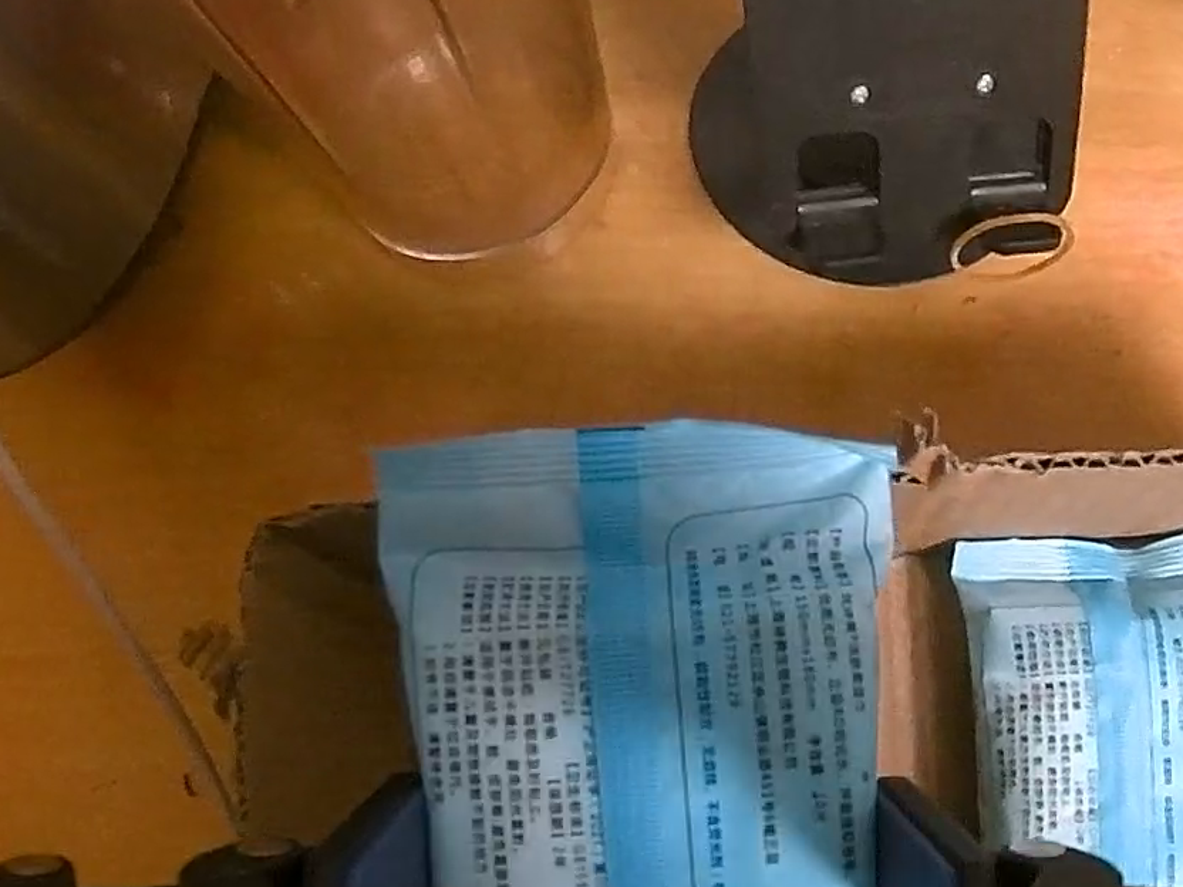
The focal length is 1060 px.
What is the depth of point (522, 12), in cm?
17.5
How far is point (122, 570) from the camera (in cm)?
26.1
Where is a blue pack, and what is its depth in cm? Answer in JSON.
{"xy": [636, 621], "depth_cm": 13.8}
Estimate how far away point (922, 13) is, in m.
0.171
